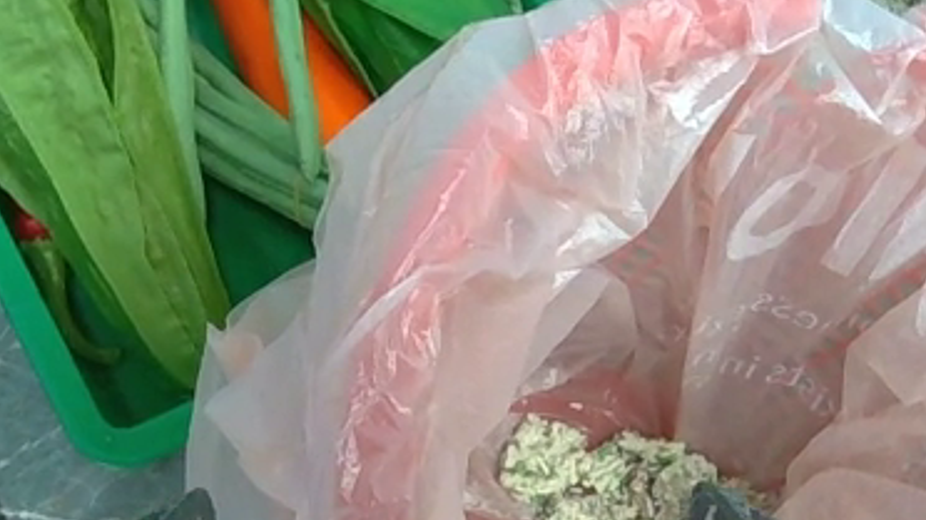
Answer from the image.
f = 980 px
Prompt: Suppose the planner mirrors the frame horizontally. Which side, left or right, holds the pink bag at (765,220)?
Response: left

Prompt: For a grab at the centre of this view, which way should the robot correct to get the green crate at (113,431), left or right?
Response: left

